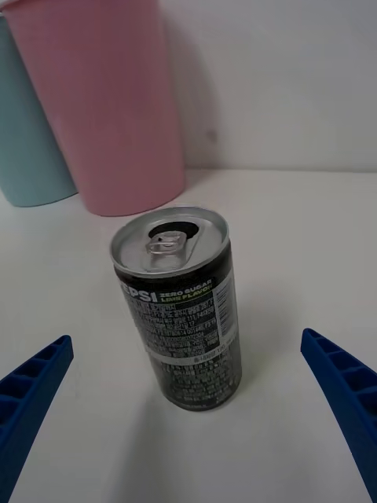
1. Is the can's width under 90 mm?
yep
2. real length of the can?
113 mm
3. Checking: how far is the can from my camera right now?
124 mm
